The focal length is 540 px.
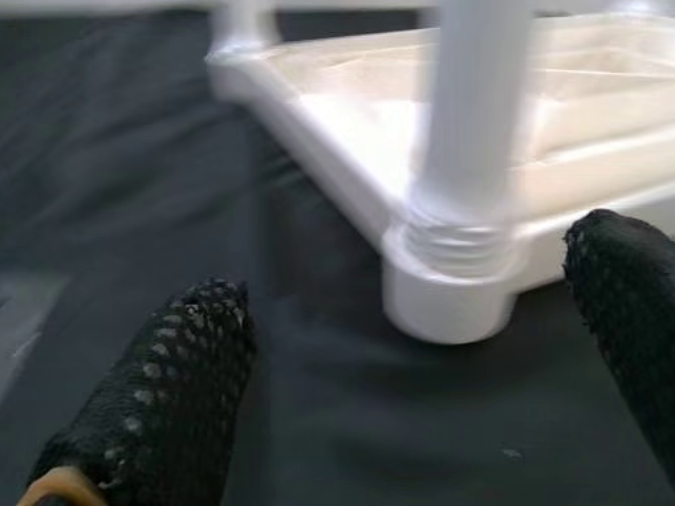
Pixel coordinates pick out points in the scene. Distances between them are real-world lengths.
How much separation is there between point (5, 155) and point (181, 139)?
10.0cm

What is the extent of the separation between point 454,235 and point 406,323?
0.046m

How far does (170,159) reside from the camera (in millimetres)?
332

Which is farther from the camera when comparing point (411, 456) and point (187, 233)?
point (187, 233)

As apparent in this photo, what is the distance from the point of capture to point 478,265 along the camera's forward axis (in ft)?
0.628

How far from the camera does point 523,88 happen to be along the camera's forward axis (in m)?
0.164

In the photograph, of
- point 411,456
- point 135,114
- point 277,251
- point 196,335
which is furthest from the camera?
point 135,114

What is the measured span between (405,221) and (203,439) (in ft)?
0.469

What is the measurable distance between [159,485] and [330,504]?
112mm

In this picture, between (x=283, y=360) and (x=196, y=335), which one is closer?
(x=196, y=335)

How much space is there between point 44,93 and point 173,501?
0.430 metres

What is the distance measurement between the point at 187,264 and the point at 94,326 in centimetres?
4.8

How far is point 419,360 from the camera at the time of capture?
0.209 metres

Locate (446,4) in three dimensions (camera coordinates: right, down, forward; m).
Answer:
(0.031, -0.071, 0.154)

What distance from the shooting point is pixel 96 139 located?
0.351 m

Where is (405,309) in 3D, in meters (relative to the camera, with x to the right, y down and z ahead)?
(0.026, 0.022, 0.209)

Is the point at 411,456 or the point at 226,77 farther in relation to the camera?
the point at 226,77

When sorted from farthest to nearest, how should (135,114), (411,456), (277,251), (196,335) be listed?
(135,114), (277,251), (411,456), (196,335)

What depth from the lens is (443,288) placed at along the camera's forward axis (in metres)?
0.195

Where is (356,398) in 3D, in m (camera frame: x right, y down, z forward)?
(0.007, 0.052, 0.192)

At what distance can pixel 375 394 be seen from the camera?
0.636 feet

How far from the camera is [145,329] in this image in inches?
3.11

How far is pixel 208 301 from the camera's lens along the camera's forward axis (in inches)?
3.52
